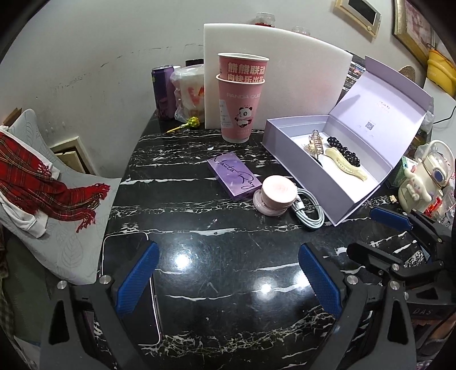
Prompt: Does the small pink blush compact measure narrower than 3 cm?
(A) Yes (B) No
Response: (B) No

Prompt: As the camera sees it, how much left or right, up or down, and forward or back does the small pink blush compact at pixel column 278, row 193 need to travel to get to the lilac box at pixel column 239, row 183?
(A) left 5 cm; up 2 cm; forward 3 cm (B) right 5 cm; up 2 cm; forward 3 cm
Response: (A) left 5 cm; up 2 cm; forward 3 cm

